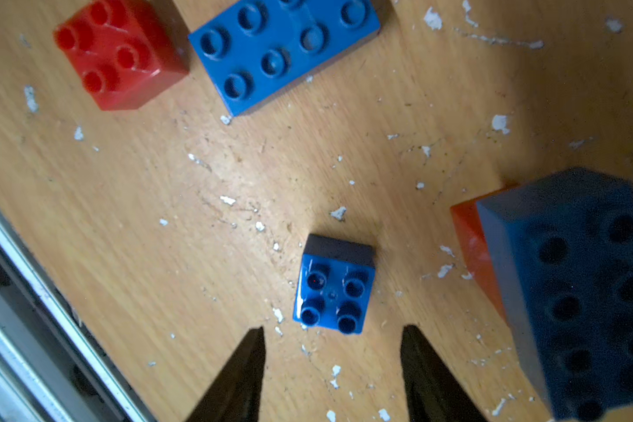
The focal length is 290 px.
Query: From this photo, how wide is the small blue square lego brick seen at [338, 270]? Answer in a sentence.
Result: Edge to edge, the small blue square lego brick seen at [338, 270] spans 3 centimetres.
